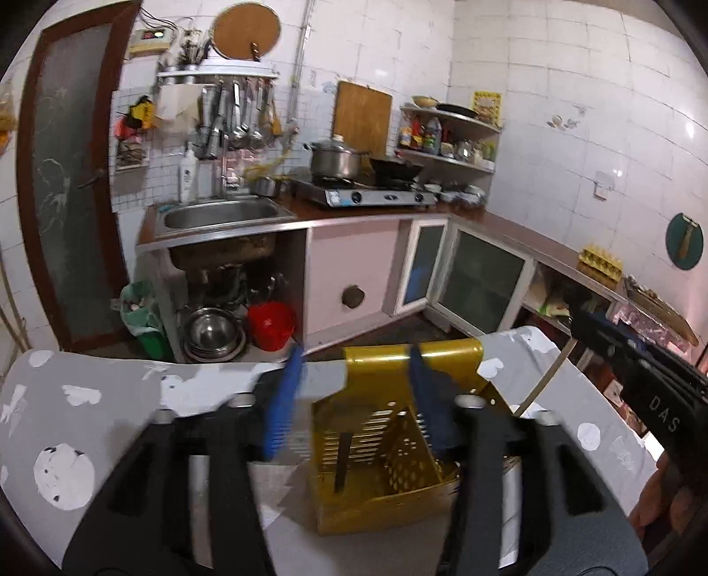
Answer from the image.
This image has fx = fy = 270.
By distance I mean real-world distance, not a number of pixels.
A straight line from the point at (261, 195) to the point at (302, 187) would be 22 cm long.
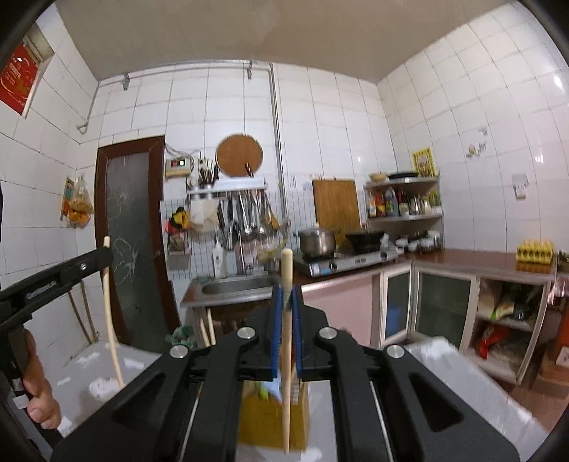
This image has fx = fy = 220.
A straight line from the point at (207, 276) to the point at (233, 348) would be 157 cm long.
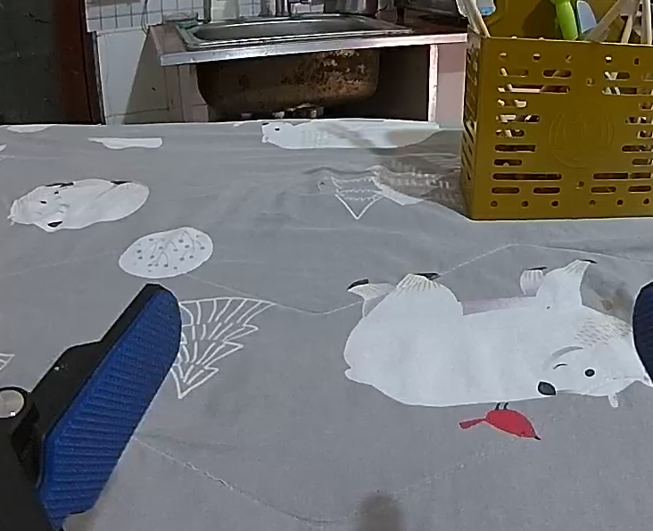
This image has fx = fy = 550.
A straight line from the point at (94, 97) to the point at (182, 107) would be 45 cm long.
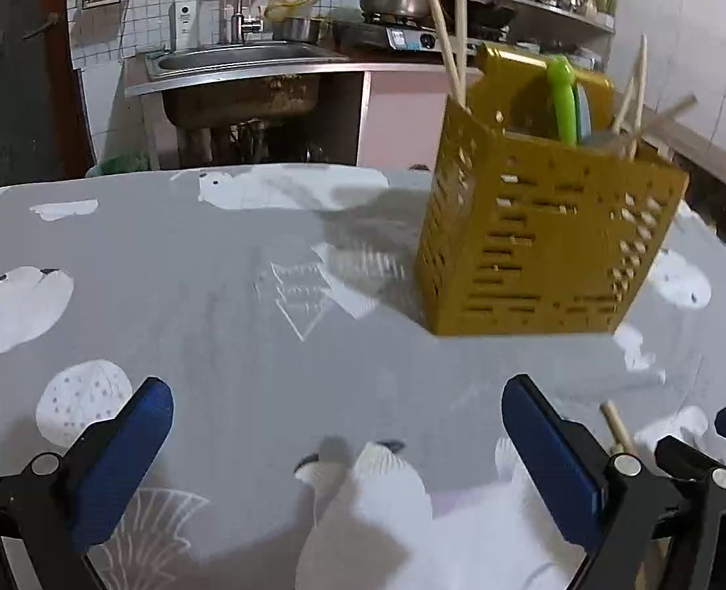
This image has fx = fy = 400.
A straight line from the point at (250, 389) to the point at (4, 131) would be 153 cm long.
